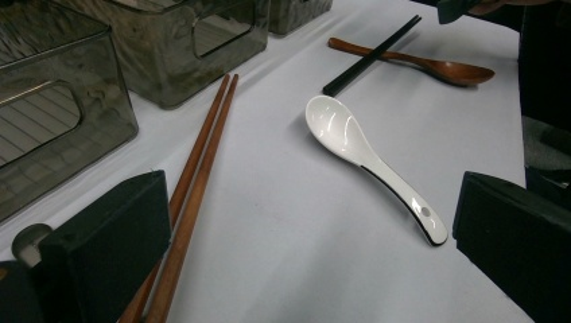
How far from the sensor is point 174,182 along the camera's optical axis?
0.189 metres

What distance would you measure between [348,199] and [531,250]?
0.441 feet

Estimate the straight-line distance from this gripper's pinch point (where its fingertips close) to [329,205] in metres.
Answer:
0.083

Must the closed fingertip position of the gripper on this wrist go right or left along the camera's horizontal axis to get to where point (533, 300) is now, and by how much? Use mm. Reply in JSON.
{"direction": "right", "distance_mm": 44}

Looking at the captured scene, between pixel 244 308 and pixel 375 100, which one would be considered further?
pixel 375 100

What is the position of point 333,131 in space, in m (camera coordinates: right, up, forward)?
(0.036, 0.023, 0.221)

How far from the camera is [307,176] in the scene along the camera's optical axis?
20.6cm

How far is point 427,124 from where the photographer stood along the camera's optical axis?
0.265 meters

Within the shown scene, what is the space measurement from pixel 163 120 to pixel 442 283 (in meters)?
0.219

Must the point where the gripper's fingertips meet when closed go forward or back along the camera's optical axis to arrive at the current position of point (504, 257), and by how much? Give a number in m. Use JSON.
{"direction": "back", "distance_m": 0.045}

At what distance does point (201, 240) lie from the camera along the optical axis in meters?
0.165

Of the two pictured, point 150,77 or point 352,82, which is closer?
point 150,77

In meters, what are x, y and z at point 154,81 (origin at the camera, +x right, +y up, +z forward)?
(-0.098, 0.060, 0.218)

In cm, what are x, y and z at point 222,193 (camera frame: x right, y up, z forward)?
(-4.0, -2.0, 18.8)

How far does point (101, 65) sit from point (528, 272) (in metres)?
0.203

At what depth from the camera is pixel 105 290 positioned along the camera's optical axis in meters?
0.060

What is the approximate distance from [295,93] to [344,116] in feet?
0.204

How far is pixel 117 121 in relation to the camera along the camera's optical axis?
0.191 m

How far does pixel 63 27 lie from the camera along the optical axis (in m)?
0.188

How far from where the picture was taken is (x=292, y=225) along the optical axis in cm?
17.8

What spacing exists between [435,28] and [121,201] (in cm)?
48.5

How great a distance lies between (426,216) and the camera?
18.1cm

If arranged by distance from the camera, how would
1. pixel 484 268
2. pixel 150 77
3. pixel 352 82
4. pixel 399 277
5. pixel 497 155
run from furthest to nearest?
pixel 352 82, pixel 497 155, pixel 150 77, pixel 399 277, pixel 484 268

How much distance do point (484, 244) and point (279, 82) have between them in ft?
0.774

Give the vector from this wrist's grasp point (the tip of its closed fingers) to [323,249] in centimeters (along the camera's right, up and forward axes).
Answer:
(1.3, -4.4, 5.6)

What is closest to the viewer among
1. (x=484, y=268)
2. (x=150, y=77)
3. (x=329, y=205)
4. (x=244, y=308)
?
(x=484, y=268)
